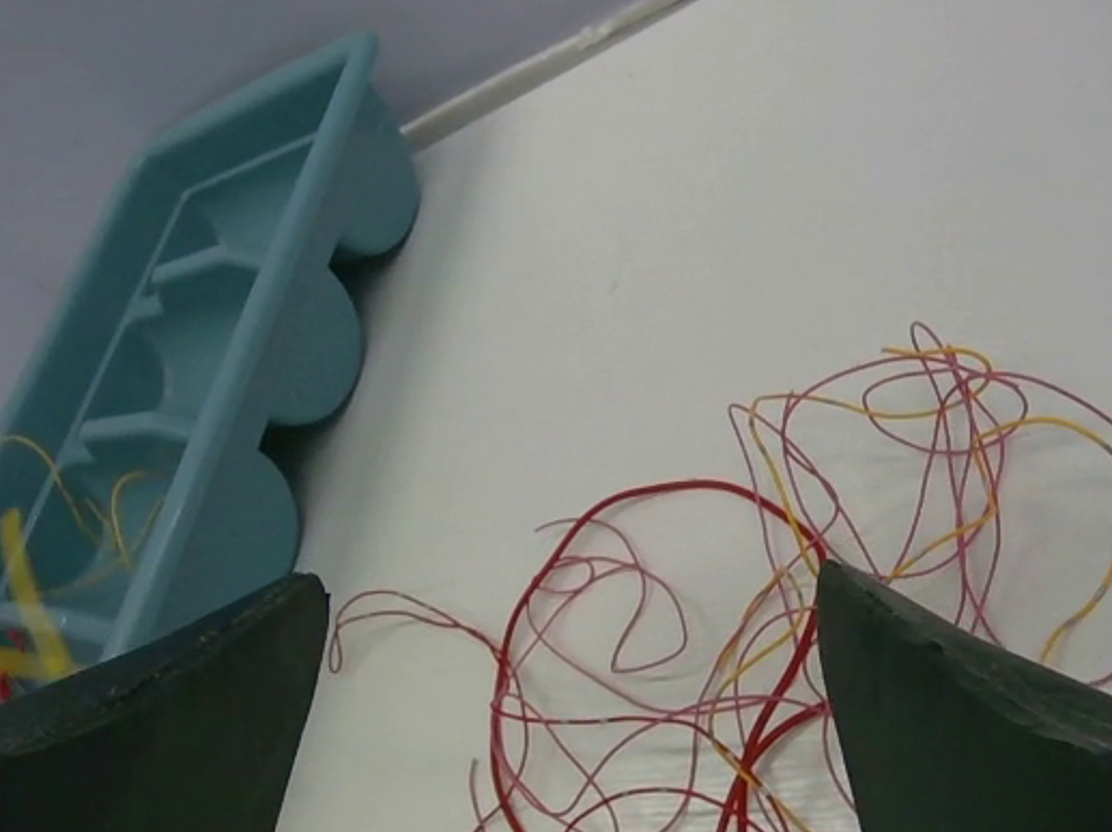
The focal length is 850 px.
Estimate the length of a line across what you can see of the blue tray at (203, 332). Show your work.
True size ≈ 38.3 cm
Edge pixels: (67, 646), (376, 46)
Size in pixels = √((376 − 67)² + (646 − 46)²) = 675 px
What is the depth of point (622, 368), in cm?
40.4
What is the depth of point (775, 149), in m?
0.408
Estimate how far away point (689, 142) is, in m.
0.445
